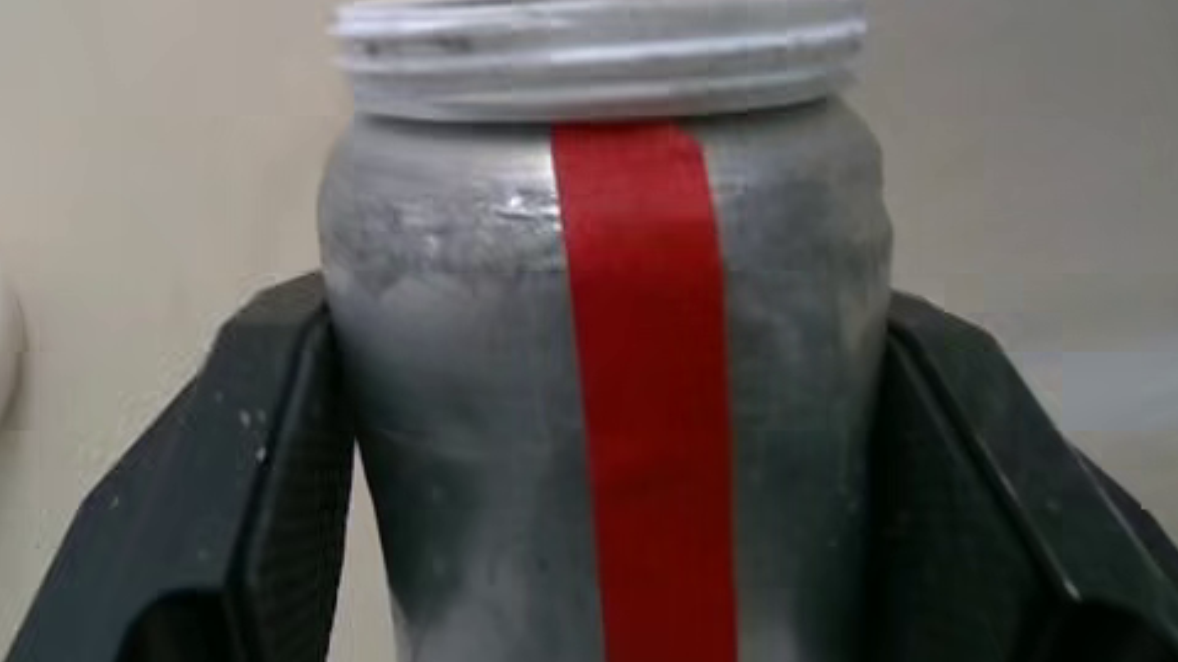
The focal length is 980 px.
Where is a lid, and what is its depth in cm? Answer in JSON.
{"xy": [579, 47], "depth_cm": 6.6}
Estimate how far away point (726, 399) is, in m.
0.066
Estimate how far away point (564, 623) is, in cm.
7.1
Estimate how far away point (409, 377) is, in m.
0.072
